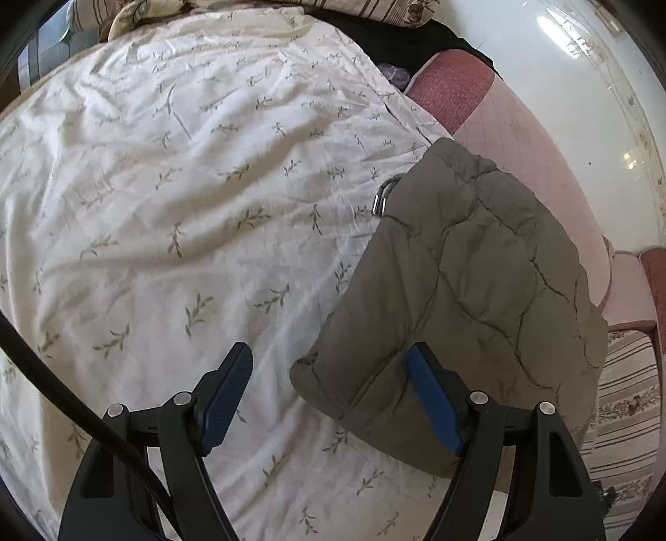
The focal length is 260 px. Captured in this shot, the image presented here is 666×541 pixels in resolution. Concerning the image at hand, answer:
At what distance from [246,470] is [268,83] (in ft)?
1.19

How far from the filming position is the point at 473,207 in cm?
17.5

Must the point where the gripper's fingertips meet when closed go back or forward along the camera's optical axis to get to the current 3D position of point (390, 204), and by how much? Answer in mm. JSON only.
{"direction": "forward", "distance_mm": 33}

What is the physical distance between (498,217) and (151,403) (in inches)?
10.92

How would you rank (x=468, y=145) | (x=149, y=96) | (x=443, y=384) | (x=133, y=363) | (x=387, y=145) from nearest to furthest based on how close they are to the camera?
(x=443, y=384), (x=133, y=363), (x=149, y=96), (x=387, y=145), (x=468, y=145)

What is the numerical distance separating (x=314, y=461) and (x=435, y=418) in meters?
0.10

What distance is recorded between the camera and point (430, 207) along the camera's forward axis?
0.16 meters

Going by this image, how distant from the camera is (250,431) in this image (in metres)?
0.13

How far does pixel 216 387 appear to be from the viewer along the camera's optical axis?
3.02 inches

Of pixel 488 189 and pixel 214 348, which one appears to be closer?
pixel 214 348

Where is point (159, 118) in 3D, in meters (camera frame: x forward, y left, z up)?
(0.158, 0.156, 0.145)

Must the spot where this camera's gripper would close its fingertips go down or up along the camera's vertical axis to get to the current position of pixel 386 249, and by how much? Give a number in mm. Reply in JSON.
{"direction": "up", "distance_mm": 52}

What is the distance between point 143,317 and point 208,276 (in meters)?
0.05

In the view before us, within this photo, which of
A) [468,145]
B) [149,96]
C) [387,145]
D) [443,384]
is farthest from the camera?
[468,145]

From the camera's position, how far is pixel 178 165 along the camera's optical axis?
15.1cm

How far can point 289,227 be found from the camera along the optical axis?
0.601 ft

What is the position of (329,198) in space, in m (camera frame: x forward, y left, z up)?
(0.215, 0.003, 0.069)

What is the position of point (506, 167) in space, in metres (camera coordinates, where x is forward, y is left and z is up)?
(0.334, -0.299, 0.191)

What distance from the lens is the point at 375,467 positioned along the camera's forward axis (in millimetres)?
151

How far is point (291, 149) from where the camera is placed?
211 mm

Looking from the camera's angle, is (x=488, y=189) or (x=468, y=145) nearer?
(x=488, y=189)

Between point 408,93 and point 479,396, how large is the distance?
467mm

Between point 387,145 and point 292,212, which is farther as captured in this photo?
point 387,145

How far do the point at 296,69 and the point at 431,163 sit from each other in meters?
0.23

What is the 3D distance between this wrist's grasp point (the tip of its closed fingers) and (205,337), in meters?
0.07

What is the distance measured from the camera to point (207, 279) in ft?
0.46

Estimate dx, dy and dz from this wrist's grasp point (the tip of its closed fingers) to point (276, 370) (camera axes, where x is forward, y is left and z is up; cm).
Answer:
(1.6, 3.4, -2.1)
